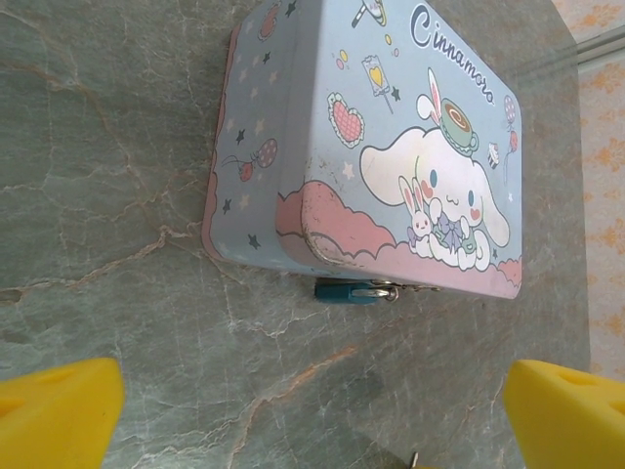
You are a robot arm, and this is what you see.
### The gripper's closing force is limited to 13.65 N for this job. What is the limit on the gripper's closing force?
The closing force is limited to 13.65 N.

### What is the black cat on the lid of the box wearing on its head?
The large character on the lid is a white, long-eared puppy rather than a black cat, and it has a cup on its head.

### The padlock at pixel (347, 289) is how far from the camera? Use a full sentence.
The z-distance from the camera to the padlock at pixel (347, 289) is 200 millimetres.

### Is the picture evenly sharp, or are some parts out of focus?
It is not evenly sharp, as the gripper fingers close to the camera look blurrier than the middle of the scene.

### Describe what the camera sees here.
A pale blue and pink box with cartoon artwork and the word Cinnamoro visible on its lid sits on a greenish-grey, veined surface. A small teal object with a metal loop is at the front of the box, and yellow gripper fingers show at the lower left and right. A patch of orange-patterned surface is visible along the right edge.

### How much distance separates the camera from pixel (477, 344)? Use a full sentence.
From the lens, pixel (477, 344) is about 341 millimetres away.

### What's the camera's distance to pixel (519, 63)? Use a full sentence.
Looking through the camera, pixel (519, 63) is about 465 millimetres away.

### Range to pixel (207, 52)? Use a full sentence.
Relative to the camera, pixel (207, 52) sits at a depth of 184 millimetres.

